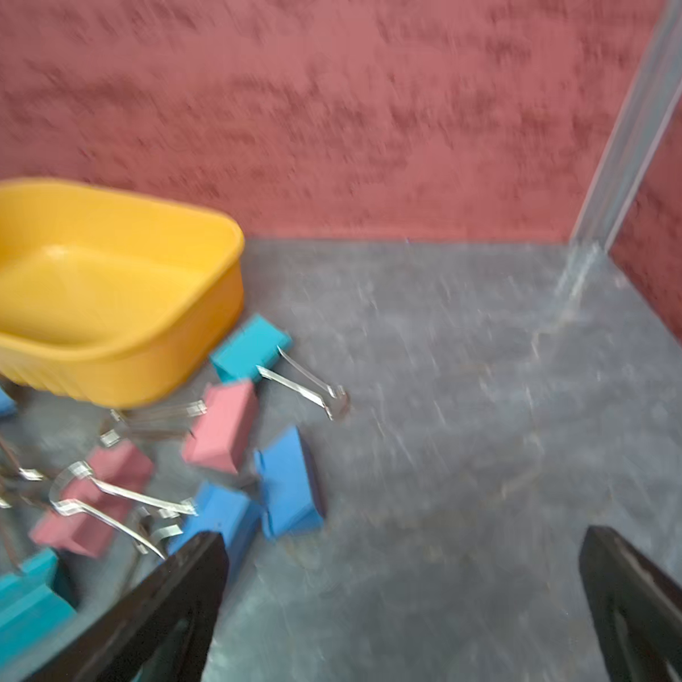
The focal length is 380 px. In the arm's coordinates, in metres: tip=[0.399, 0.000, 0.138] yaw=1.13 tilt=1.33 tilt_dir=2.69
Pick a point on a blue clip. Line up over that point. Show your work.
Blue clip: pixel (290, 485)
Where the gripper would land: (387, 677)
Offset right in the picture ~ -0.059 m
Offset up in the picture ~ 0.077 m
Picture right, in the arm's axes = (cos(yaw), sin(yaw)) = (cos(1.13), sin(1.13)) = (0.427, 0.904)
Picture up, in the arm's axes = (-sin(yaw), cos(yaw)) = (-0.904, 0.427)
Move = offset right * picture right + offset up * picture up = -0.059 * (0.427, 0.904) + 0.077 * (-0.904, 0.427) = (-0.095, -0.020) m
Target = tip + move = (0.399, 0.000) + (-0.095, -0.020) = (0.304, -0.020) m
Distance to move = sqrt((-0.095)**2 + (-0.020)**2) = 0.097 m
Lined up already (within 0.02 m)? 0.097 >= 0.02, so no
